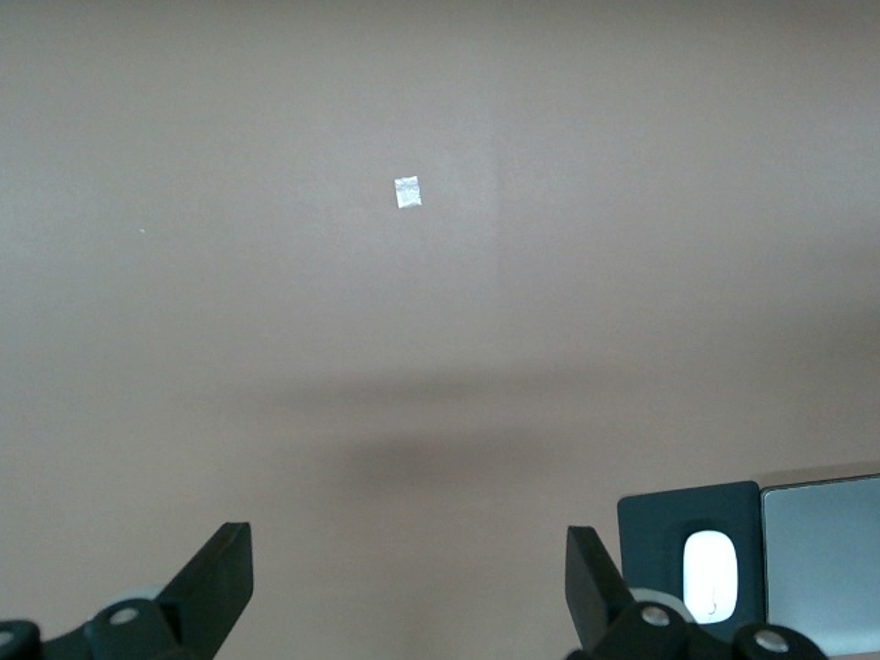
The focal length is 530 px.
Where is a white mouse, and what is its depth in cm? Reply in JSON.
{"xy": [710, 553], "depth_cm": 58.9}
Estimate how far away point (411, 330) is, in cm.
57.0
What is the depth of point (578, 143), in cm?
54.5
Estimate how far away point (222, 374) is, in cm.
57.4
